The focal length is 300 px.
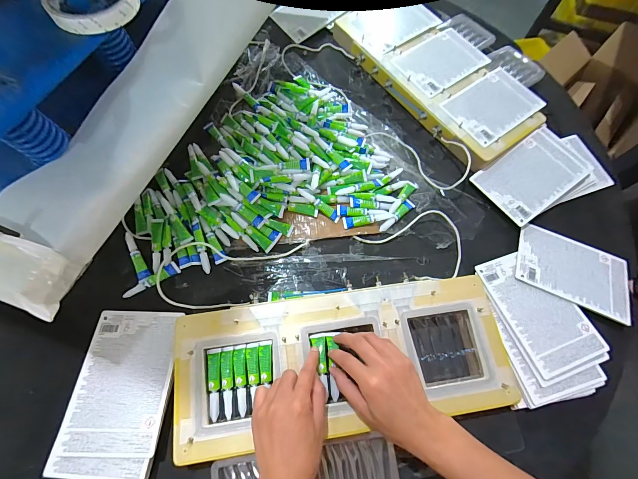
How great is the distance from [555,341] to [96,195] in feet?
1.974

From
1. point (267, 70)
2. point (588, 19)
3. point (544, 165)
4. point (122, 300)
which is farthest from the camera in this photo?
point (588, 19)

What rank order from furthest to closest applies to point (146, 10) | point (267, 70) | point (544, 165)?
point (267, 70) > point (544, 165) > point (146, 10)

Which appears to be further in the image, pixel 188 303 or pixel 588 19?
pixel 588 19

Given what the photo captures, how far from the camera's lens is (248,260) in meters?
0.472

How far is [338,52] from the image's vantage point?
0.643m

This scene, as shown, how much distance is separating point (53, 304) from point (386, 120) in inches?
22.45

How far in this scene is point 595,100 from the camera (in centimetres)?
119.8

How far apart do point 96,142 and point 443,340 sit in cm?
49.5

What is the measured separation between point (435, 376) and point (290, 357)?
194 millimetres

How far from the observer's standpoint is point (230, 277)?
1.517 feet

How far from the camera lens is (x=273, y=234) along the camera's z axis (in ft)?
1.579

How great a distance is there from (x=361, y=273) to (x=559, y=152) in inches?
16.26

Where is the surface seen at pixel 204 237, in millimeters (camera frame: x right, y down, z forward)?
(-176, -3, 470)

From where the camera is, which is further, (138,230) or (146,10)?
(138,230)

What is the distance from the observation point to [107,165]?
34.0 centimetres

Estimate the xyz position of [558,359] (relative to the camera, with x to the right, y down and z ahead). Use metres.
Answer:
(0.324, 0.162, 0.412)

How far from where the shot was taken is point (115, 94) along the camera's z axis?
0.360m

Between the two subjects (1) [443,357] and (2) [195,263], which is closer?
(1) [443,357]

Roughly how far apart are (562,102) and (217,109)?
2.264ft

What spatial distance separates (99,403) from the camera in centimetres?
37.8

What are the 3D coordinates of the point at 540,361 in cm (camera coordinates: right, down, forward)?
(29.9, 16.5, 41.2)

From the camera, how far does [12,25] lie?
1.060ft
